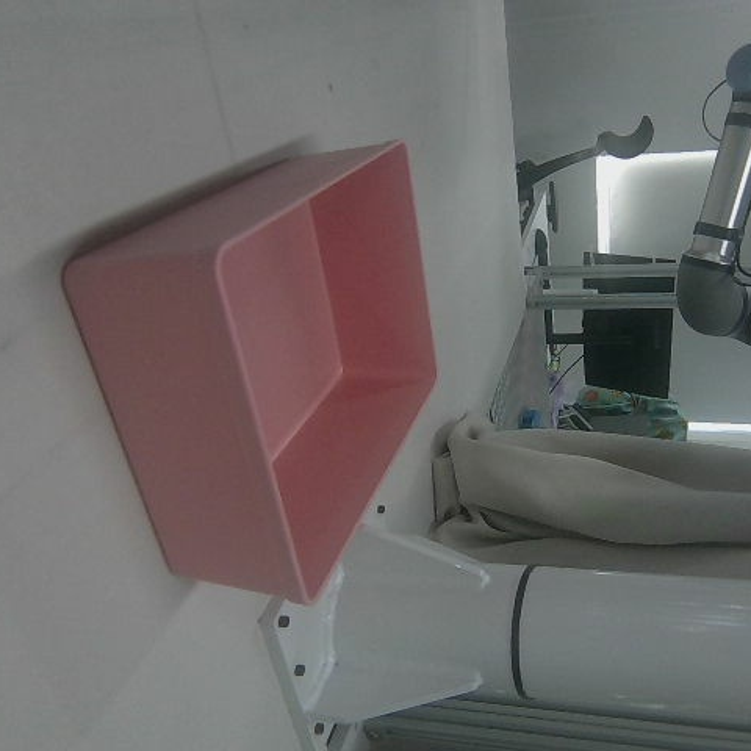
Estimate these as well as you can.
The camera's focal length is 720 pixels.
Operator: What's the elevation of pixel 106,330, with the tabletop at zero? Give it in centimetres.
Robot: 2.0 cm
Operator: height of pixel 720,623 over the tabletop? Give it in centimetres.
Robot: 37.3 cm
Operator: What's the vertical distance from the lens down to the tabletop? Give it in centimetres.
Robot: 31.0 cm
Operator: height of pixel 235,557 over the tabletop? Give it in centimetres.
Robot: 5.7 cm
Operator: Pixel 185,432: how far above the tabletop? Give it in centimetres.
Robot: 5.0 cm
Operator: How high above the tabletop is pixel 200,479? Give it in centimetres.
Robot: 5.0 cm
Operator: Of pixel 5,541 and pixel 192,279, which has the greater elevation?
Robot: pixel 192,279
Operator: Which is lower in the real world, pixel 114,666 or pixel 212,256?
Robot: pixel 114,666
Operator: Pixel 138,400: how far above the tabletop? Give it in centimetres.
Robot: 2.5 cm
